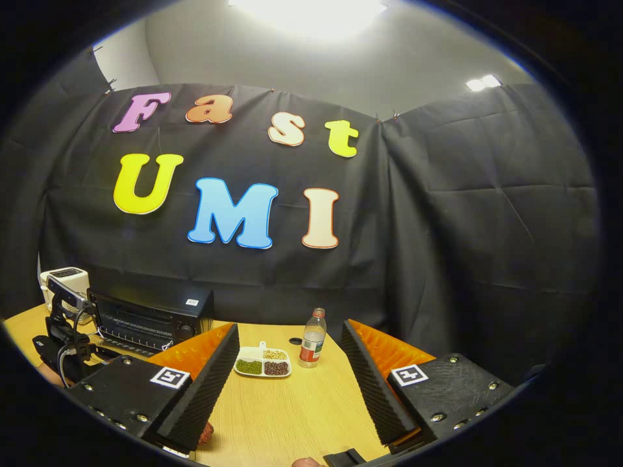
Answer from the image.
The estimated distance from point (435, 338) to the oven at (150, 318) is 97.0 cm.
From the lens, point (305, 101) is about 93.7 cm away.
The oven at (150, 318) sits 33.5 cm from the camera.
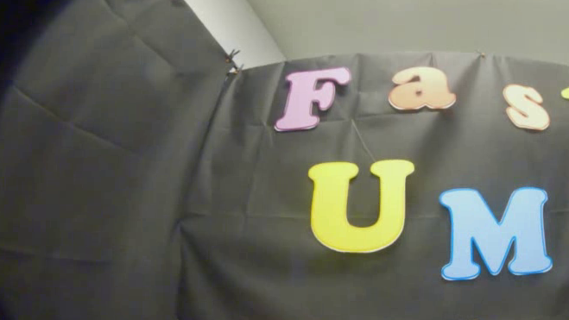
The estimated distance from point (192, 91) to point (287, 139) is 53.7 cm.
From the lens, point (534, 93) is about 77.4 cm away.
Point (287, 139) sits 109.1 cm from the camera.
